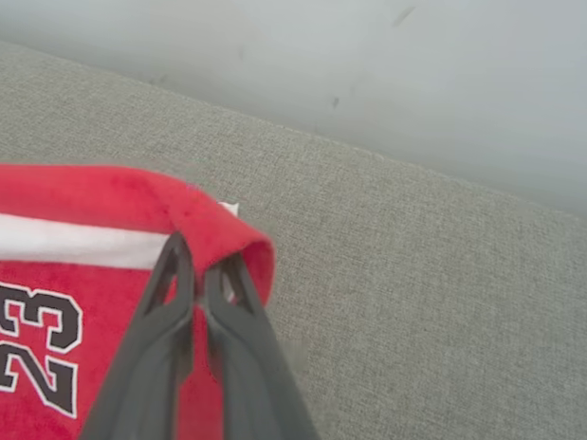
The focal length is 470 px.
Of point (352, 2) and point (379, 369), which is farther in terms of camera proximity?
point (352, 2)

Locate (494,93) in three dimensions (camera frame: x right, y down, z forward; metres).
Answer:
(0.136, -0.087, 0.341)

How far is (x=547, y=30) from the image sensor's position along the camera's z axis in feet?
0.97

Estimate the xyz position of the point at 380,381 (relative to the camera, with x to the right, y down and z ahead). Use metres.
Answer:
(0.034, 0.064, 0.198)

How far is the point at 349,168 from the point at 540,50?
148 millimetres

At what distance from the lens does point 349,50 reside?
34.7 cm

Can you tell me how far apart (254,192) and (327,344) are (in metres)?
0.08

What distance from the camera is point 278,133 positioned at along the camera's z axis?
271 mm

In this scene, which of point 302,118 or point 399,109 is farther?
point 302,118

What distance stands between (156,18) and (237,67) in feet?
0.26

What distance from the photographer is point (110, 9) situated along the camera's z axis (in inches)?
15.05

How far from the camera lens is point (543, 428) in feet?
0.65

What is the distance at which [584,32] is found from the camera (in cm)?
28.9

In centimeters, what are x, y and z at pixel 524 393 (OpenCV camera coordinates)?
(9.1, 6.9, 20.6)

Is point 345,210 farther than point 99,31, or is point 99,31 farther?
point 99,31

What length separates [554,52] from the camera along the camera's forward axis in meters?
0.30

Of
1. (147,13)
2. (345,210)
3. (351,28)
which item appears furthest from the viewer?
(147,13)

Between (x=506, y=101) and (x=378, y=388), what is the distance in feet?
0.78

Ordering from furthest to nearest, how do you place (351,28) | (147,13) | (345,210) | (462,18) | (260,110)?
(260,110) > (147,13) > (351,28) > (462,18) > (345,210)

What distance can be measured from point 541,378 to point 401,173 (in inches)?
4.53

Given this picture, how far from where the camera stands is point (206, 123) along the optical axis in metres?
0.27

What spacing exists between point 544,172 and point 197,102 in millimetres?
270

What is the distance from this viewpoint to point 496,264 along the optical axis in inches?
9.49
